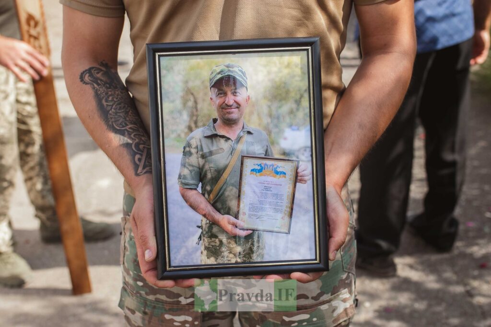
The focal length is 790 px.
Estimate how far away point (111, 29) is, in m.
1.43
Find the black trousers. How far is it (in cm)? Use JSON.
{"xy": [396, 154], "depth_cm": 260.0}
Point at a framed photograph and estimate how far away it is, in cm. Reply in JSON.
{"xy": [239, 157], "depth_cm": 123.2}
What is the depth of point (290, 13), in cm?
132.2
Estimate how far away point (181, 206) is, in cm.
123.9
